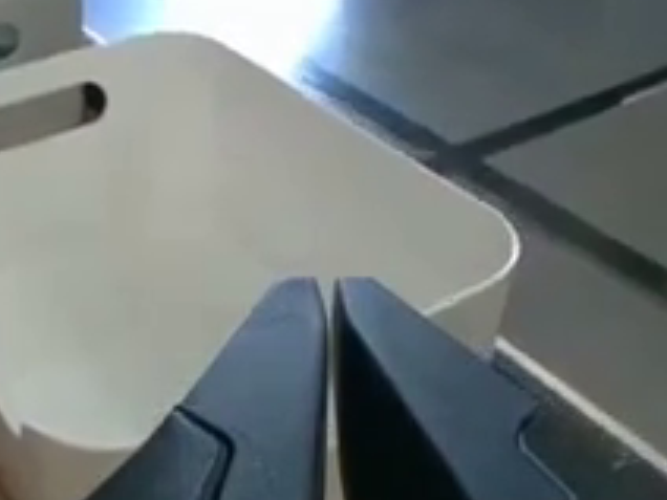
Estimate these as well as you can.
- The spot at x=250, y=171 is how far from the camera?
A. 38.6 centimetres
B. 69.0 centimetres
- A
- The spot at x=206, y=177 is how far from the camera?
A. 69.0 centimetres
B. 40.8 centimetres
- B
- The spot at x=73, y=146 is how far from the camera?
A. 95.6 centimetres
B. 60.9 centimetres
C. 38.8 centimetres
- C
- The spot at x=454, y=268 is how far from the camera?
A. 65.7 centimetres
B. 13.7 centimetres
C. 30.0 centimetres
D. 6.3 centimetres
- C
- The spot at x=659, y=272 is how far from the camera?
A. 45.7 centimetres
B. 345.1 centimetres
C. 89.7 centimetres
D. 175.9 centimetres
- D
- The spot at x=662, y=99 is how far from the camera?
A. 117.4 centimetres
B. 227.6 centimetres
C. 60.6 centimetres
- B
